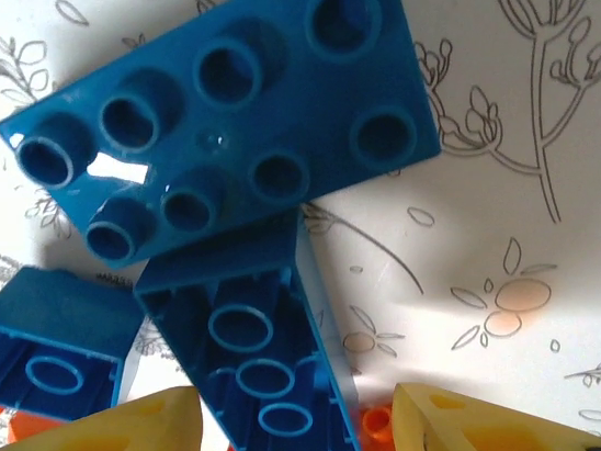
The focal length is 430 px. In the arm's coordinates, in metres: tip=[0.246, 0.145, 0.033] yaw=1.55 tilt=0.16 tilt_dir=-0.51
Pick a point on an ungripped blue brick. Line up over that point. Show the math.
Ungripped blue brick: pixel (267, 362)
Spot straight below the gripper: (297, 391)
Error right in the picture ≈ -0.006 m
Error up in the picture ≈ 0.012 m
Picture right, in the arm's axes = (cos(yaw), sin(yaw)) = (cos(1.55), sin(1.55)) = (0.021, 1.000)
Picture up, in the arm's axes = (-sin(yaw), cos(yaw)) = (-1.000, 0.021)
Move = error right × picture right + error up × picture up = -0.006 × (0.021, 1.000) + 0.012 × (-1.000, 0.021) = (-0.012, -0.006) m
Target = tip + move = (0.246, 0.145) + (-0.012, -0.006) = (0.234, 0.139) m
Length of the move = √((-0.012)² + (-0.006)²) = 0.013 m
Lined up to begin with (within 0.02 m)? 0.013 < 0.02, so yes
